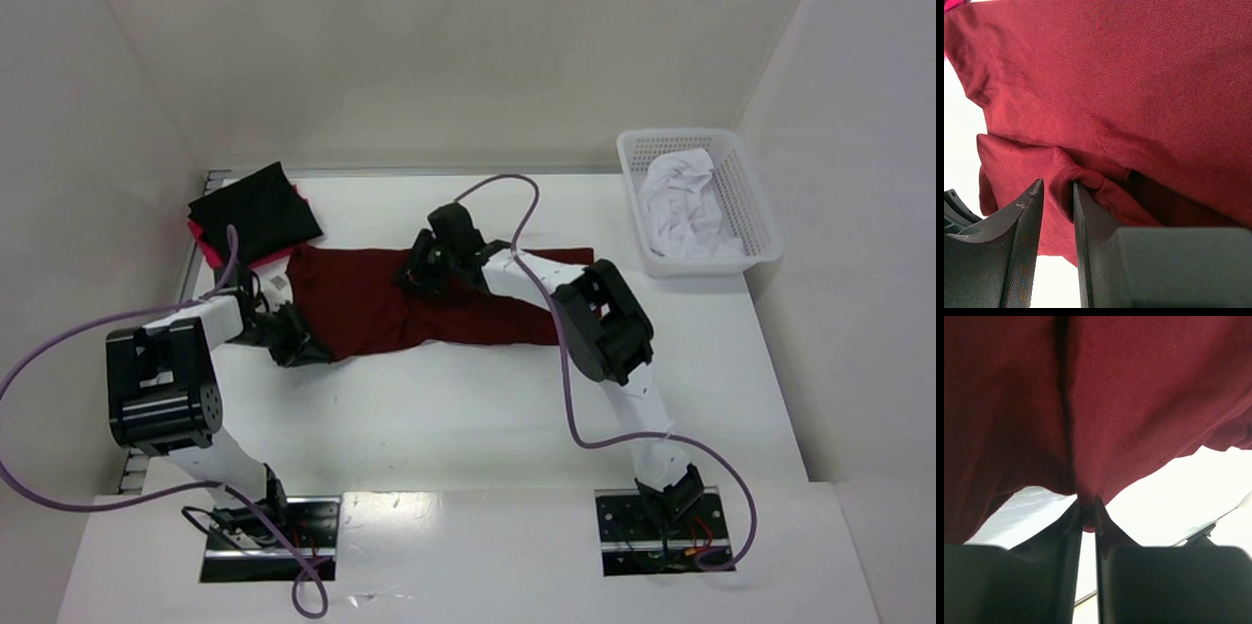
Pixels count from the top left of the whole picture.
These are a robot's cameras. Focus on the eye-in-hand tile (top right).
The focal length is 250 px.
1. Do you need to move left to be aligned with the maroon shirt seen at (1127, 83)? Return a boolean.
false
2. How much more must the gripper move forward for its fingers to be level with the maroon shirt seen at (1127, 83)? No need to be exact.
0.03 metres
